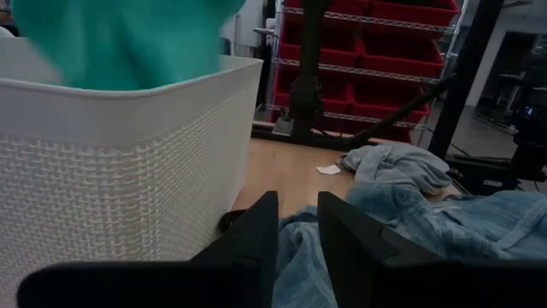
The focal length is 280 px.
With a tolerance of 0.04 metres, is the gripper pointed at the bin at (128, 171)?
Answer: Nope
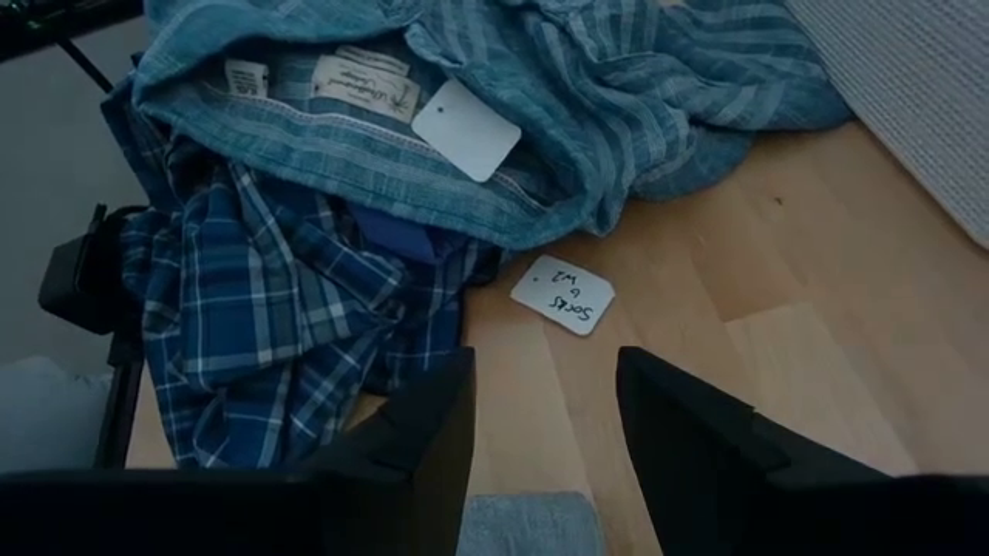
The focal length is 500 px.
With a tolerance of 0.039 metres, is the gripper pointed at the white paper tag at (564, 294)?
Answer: Nope
